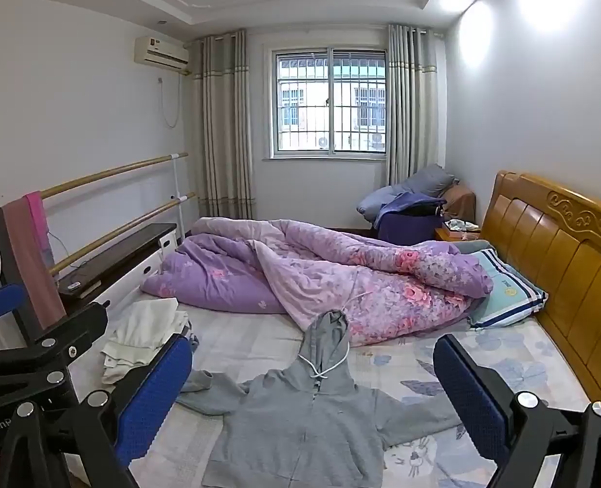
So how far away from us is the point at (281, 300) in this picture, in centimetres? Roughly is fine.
126
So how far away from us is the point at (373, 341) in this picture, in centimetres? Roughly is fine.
106
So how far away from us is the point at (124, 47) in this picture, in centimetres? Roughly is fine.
211
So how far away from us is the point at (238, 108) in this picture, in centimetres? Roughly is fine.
335
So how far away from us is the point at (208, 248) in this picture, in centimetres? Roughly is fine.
173
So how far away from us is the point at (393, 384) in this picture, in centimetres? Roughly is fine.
86
